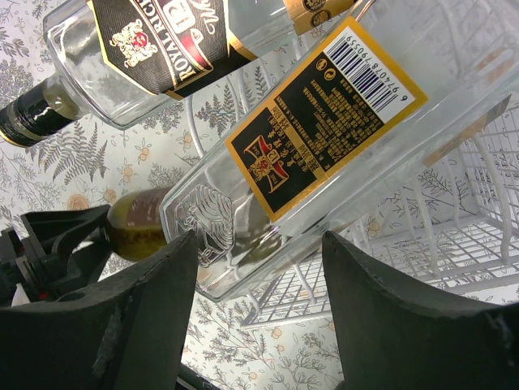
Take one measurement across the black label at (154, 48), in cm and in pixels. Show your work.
Real size ≈ 7.0 cm
Opposite edges: (102, 48), (243, 48)
Apparent size = 243 - 102 = 141 px
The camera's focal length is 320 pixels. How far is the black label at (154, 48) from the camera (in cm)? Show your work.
Depth = focal length * real size / apparent size = 320 * 7.0 / 141 = 15.9 cm
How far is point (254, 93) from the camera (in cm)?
34.2
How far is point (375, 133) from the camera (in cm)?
12.5
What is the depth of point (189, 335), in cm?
40.7
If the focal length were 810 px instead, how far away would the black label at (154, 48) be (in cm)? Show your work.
Depth = focal length * real size / apparent size = 810 * 7.0 / 141 = 40.2 cm
